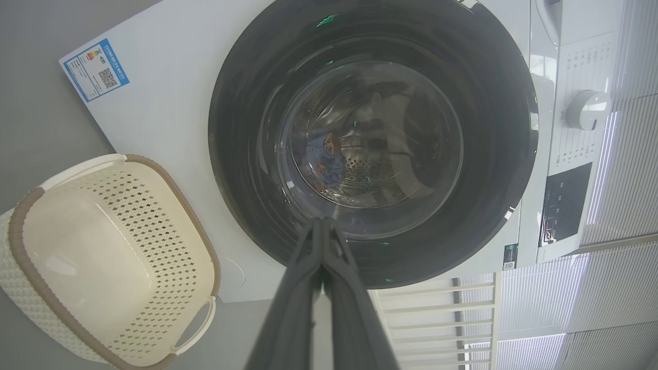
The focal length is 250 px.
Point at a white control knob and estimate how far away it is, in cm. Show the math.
Pixel: (588, 110)
Edge pixels: (583, 129), (590, 90)
Span in pixels = √((590 − 583)² + (129 − 90)²) = 40 px
True span ≈ 5.2 cm
Distance from the camera = focal length × true span ÷ span in pixels = 250 × 5.2 ÷ 40 = 32.5 cm
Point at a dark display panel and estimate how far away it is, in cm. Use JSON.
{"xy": [564, 203], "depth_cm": 39.4}
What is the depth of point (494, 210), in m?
0.359
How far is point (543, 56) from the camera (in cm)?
30.4
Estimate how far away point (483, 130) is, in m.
0.329
